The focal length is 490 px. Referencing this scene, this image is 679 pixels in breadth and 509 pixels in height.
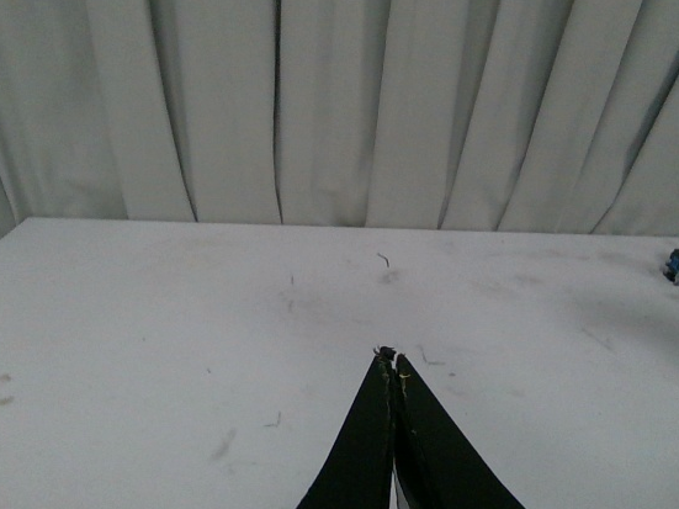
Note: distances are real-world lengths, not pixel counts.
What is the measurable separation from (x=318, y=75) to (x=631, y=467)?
492 millimetres

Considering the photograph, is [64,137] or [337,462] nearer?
[337,462]

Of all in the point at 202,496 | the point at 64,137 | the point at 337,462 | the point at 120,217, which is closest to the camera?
the point at 337,462

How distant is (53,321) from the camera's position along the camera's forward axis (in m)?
0.519

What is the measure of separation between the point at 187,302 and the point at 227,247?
4.77 inches

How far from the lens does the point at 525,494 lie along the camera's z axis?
368mm

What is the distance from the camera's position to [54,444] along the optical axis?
1.271 ft

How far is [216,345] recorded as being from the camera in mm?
495

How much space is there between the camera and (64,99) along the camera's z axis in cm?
59.5

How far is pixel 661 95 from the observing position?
59.3 centimetres

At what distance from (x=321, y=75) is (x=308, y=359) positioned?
323mm

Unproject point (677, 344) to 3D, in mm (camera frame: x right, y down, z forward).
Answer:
(362, 97, 523)

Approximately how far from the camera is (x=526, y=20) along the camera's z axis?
1.770ft

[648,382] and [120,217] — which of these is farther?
[120,217]

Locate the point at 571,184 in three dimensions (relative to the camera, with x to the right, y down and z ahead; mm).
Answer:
(309, -94, 651)

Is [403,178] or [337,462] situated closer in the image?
[337,462]

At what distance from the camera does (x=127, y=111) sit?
594 millimetres

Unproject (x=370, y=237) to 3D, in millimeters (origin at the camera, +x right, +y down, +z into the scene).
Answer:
(43, -24, 692)

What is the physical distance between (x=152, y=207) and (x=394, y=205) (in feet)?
1.113

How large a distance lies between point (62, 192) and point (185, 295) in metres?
0.274

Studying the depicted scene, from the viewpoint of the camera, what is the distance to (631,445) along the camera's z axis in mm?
409

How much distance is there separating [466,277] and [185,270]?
349 mm

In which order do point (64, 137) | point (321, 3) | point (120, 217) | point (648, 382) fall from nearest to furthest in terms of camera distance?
point (648, 382) < point (321, 3) < point (64, 137) < point (120, 217)
